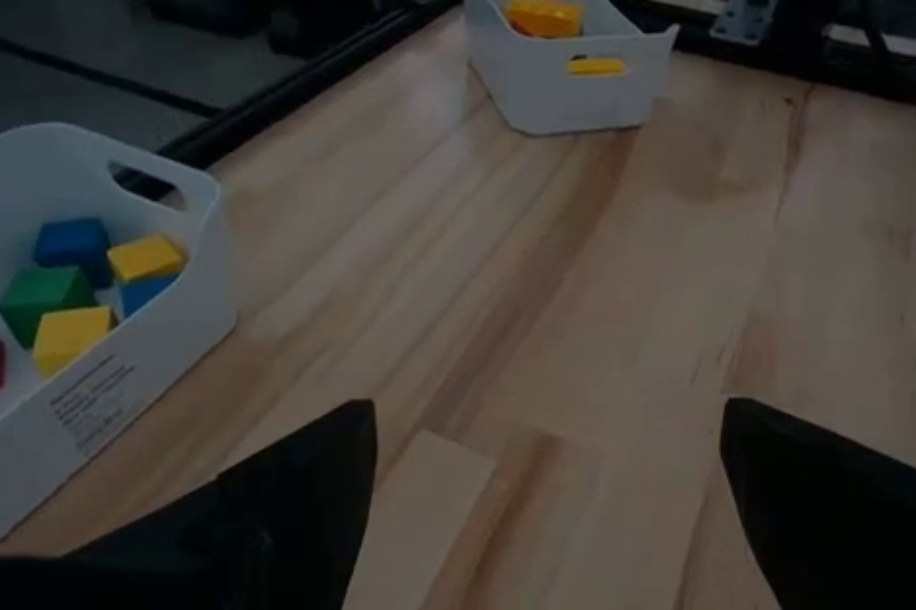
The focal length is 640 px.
1. From which side should air be blown at the green block at [45, 290] to move it toward the photo's middle, left or right?
left
2. If you read the photo like a line of Hebrew text, does the blue cube at [71, 245] come before or after the middle?
after
3. Does a rightward nudge carry the green block at [45, 290] toward the centre or away from the centre of the image?
toward the centre
